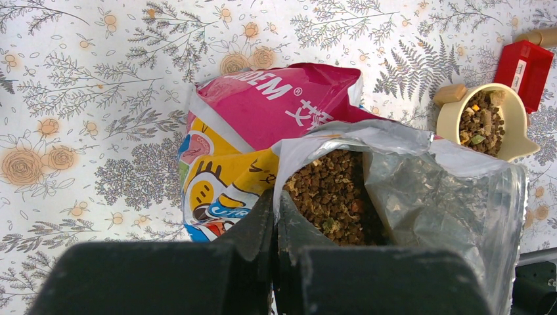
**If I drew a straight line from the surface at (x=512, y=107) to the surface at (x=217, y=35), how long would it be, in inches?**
Approx. 17.5 in

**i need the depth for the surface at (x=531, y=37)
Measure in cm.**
Approx. 44.6 cm

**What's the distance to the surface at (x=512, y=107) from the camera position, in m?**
Approx. 0.424 m

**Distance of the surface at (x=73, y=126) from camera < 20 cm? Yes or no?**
No

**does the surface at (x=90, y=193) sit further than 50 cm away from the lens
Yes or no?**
No

